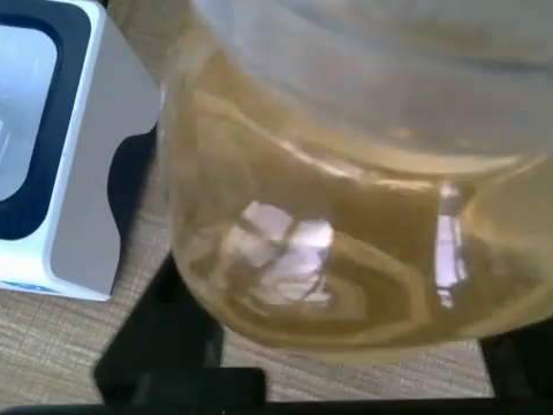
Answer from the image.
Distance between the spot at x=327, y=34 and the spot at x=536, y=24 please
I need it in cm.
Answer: approx. 11.5 centimeters
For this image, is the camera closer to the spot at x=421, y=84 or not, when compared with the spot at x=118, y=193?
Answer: no
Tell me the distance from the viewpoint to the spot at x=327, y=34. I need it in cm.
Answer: approx. 19.6 centimeters
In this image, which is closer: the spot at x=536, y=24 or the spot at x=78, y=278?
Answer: the spot at x=78, y=278
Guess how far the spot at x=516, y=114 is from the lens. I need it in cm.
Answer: approx. 18.1 centimeters
